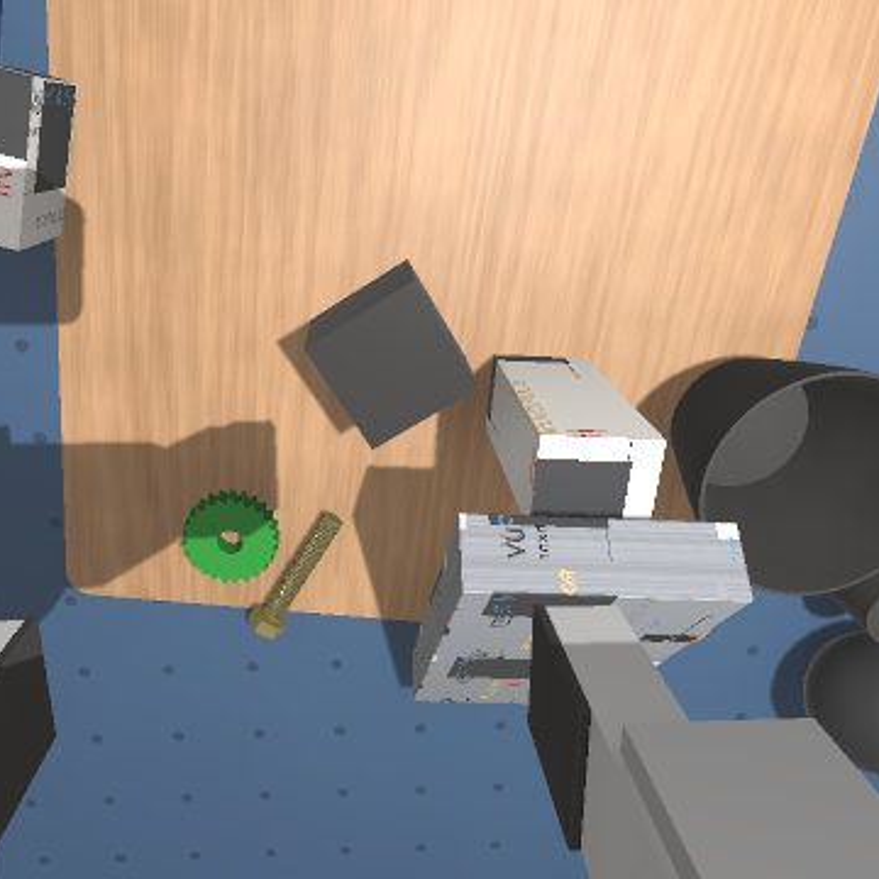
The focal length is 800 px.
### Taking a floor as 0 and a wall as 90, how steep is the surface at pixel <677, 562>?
51°

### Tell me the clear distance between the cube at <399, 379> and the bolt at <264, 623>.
5 centimetres

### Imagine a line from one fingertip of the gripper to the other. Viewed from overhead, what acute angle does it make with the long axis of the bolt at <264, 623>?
58°

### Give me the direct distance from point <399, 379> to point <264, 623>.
15 centimetres

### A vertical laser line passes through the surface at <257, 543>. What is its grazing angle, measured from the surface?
89°

